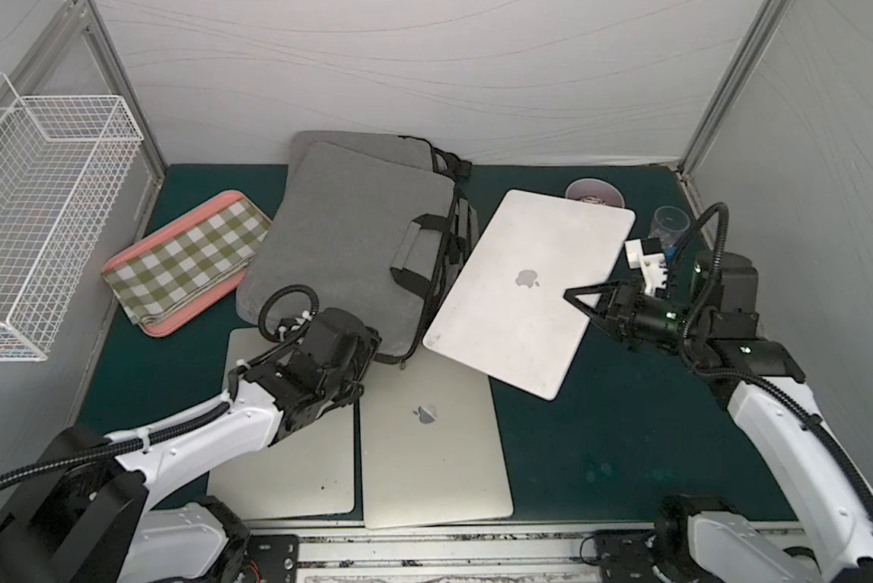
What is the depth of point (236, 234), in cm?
111.6
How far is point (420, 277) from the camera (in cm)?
96.0
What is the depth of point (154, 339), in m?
0.969
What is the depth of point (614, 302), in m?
0.716
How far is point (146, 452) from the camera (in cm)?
47.1
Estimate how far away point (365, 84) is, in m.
1.104
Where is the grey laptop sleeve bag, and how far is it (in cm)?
(387, 241), 98.1 cm
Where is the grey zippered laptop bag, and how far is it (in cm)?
(419, 152), 116.0 cm
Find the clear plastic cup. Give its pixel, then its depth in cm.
(664, 223), 106.8 cm
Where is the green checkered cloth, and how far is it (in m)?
(156, 281), 1.042 m
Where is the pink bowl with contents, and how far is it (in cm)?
(601, 191), 114.3 cm
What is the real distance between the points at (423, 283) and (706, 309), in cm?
44.9
